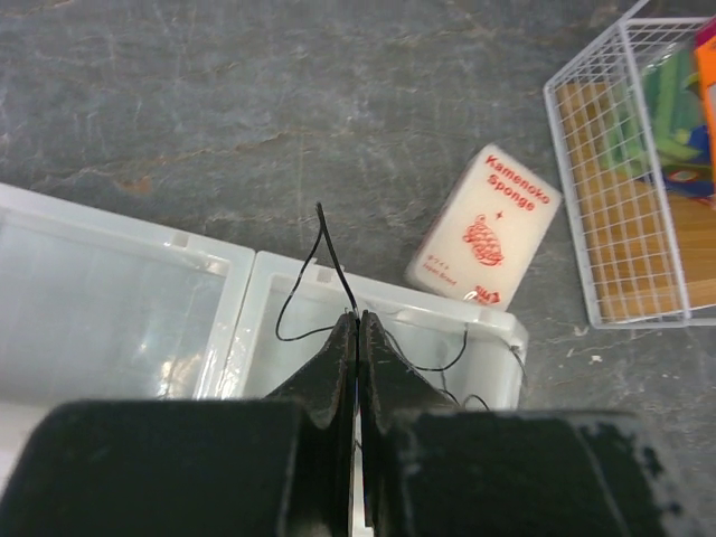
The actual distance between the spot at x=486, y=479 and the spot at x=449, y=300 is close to 8.1in.
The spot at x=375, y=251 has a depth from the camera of 12.1in.
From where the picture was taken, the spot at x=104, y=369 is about 10.3in away.
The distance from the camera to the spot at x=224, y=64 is 11.9in.
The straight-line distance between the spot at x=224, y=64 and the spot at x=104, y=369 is 8.5in.
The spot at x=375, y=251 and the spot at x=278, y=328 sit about 3.3in from each other.
